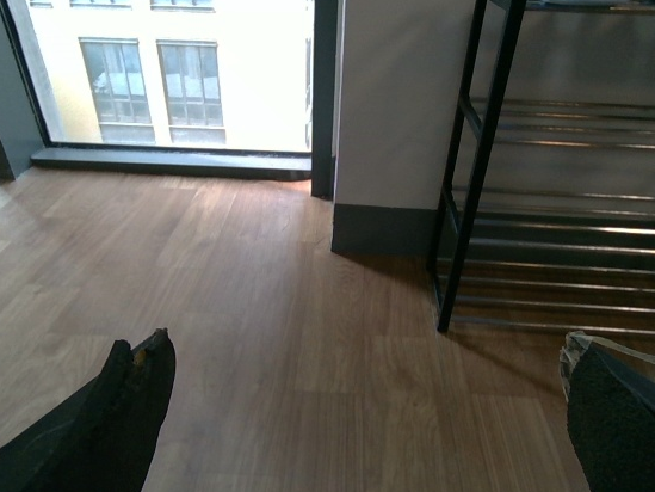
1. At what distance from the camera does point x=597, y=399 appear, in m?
0.086 m
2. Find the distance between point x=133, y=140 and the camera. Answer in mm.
1483 mm
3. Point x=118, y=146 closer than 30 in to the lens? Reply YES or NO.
NO
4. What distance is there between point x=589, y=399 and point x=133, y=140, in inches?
62.4 in
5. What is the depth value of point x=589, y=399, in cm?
8.8 cm
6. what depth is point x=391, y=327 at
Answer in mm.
798 mm
